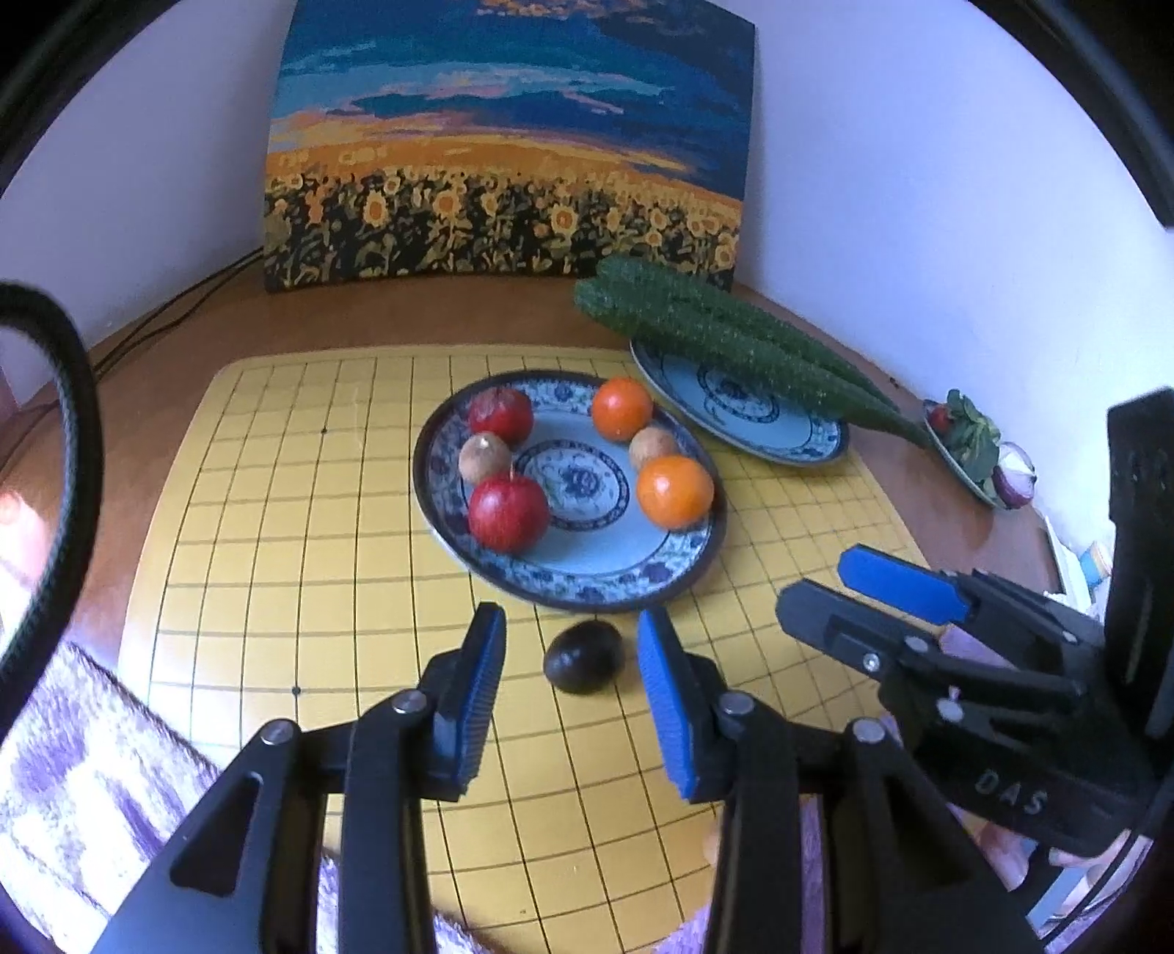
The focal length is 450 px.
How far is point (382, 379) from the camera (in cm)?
24.2
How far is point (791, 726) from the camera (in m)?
0.07
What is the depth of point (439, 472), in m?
0.20
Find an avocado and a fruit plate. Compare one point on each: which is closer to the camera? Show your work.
Avocado: pixel (585, 654), depth ≈ 14.0 cm
Fruit plate: pixel (660, 569), depth ≈ 18.9 cm
Compare the depths: 14.0 < 18.9
Closer: avocado
